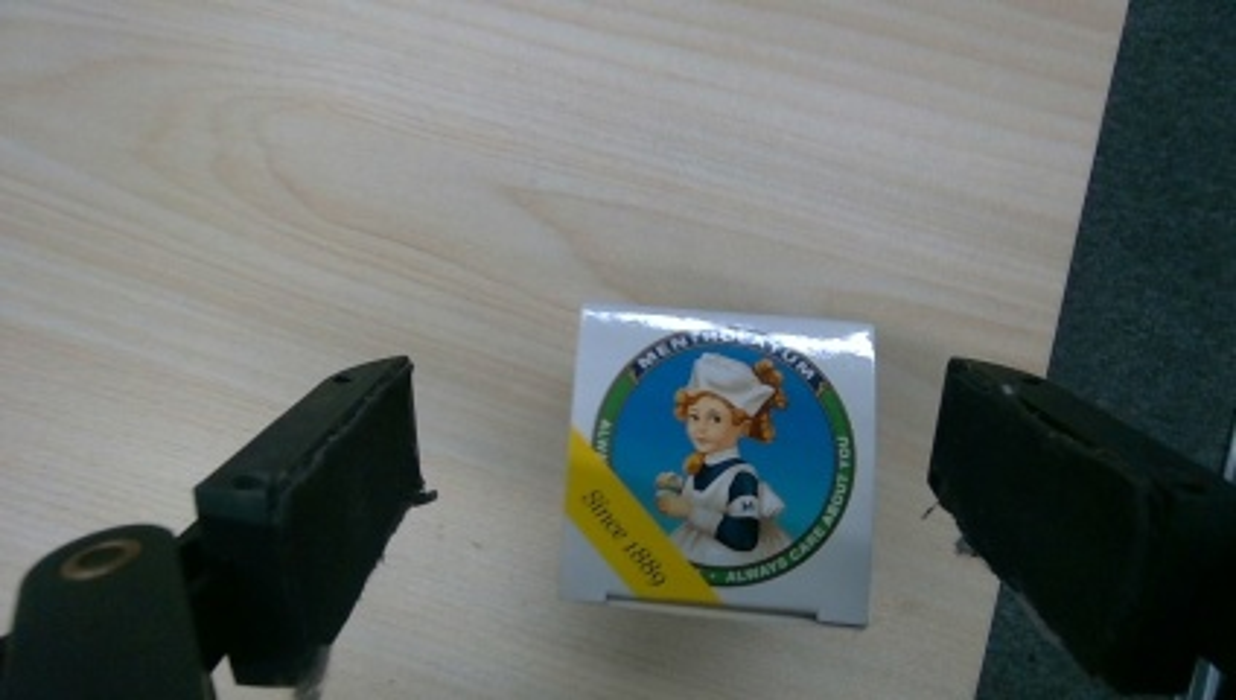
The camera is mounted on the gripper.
Measure the width of the small Mentholatum box from the image. [inches] Leave out the unit.
1.8
Depth to the small Mentholatum box, please. [inches] Leave out the unit.
3.7
